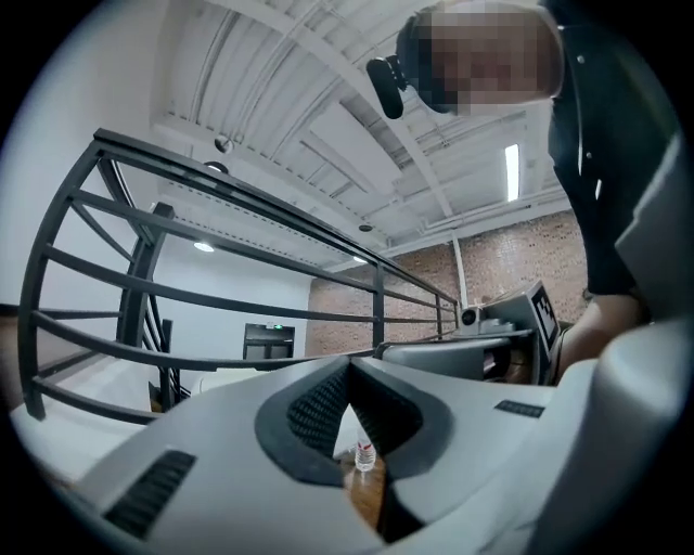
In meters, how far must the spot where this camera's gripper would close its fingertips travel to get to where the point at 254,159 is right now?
3.679

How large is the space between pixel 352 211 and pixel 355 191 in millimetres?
724

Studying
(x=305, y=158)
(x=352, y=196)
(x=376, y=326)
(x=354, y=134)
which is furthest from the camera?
(x=352, y=196)

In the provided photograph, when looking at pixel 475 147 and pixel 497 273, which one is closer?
pixel 475 147

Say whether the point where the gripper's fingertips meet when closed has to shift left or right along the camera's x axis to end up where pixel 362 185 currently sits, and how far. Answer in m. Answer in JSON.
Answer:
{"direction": "right", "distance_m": 0.284}

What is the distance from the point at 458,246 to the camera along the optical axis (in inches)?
145.46

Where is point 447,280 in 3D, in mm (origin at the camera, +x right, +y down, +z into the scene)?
(2653, 111, 3981)

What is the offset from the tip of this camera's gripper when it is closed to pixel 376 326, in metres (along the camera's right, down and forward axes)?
(0.177, 0.271, 0.899)

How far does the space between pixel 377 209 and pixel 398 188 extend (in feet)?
2.904

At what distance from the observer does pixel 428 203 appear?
352.7 centimetres

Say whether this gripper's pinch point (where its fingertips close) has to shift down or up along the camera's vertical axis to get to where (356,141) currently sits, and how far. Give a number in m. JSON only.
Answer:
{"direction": "up", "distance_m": 2.026}

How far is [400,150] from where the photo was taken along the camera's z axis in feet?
7.831

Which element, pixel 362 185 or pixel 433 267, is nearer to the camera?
pixel 362 185

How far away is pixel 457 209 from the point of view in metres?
3.573

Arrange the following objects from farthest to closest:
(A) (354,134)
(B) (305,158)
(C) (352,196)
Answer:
1. (C) (352,196)
2. (B) (305,158)
3. (A) (354,134)

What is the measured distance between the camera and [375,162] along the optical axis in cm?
232.9

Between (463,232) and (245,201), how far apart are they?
4703mm

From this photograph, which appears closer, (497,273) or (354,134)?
(354,134)

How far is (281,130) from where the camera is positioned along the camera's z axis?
2.112 metres

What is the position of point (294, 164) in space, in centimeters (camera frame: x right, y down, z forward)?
(-107.3, -225.6, 283.6)

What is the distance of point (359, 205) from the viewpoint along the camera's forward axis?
3.938 metres

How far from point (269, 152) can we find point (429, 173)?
119.61 inches

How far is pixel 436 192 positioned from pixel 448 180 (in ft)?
1.383

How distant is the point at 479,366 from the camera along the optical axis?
8.5 cm

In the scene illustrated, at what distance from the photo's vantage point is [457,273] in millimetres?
3850

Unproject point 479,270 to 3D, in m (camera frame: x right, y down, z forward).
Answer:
(3.217, -0.137, 3.365)

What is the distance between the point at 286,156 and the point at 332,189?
1.210 meters
